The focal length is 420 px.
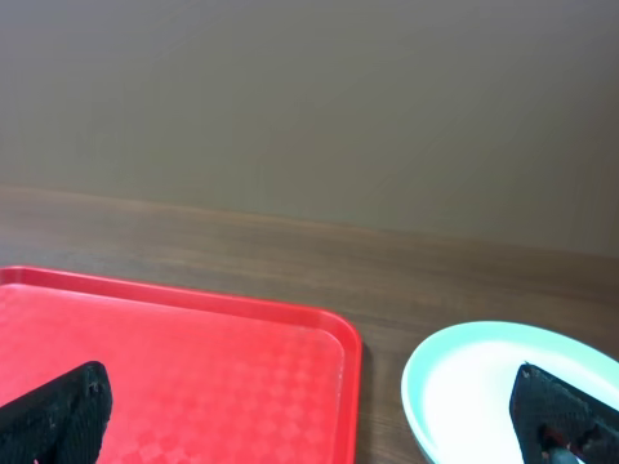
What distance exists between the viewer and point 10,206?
24.70 inches

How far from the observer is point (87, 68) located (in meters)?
0.613

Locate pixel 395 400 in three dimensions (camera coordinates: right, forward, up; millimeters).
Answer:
(69, 334, -135)

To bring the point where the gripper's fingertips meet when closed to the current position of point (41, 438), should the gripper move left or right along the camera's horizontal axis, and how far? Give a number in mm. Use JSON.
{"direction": "left", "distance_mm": 46}

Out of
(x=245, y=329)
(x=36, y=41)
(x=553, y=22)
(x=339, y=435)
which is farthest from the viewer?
(x=36, y=41)

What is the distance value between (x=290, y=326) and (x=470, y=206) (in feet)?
1.120

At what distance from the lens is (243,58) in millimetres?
569

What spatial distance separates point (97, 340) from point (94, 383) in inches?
12.75

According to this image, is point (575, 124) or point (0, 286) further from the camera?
point (575, 124)

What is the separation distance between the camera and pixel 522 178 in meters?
0.572

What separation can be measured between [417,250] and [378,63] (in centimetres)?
25.4

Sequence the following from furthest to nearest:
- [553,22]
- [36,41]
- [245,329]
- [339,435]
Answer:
[36,41]
[553,22]
[245,329]
[339,435]

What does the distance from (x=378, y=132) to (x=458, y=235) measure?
0.196 metres

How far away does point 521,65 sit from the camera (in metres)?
0.516

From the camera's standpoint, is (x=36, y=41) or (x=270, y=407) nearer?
(x=270, y=407)

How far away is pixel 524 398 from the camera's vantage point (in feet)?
0.294

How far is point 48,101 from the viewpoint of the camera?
2.115 ft

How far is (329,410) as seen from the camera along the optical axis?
0.320 metres

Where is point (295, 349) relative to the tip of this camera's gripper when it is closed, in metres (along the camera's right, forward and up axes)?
(-0.012, 0.284, -0.072)

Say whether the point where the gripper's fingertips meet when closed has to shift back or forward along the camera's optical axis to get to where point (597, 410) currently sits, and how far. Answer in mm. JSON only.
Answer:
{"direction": "back", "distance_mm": 25}

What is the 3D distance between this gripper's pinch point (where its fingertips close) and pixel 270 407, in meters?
0.245

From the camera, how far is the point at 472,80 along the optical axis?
0.532m

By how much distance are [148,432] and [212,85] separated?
1.512 feet

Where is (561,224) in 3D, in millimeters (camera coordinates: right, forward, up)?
(358, 589, 10)

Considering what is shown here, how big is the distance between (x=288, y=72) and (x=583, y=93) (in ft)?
1.241

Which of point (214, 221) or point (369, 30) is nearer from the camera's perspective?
point (369, 30)

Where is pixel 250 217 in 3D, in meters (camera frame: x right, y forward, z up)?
(-0.090, 0.644, 0.023)
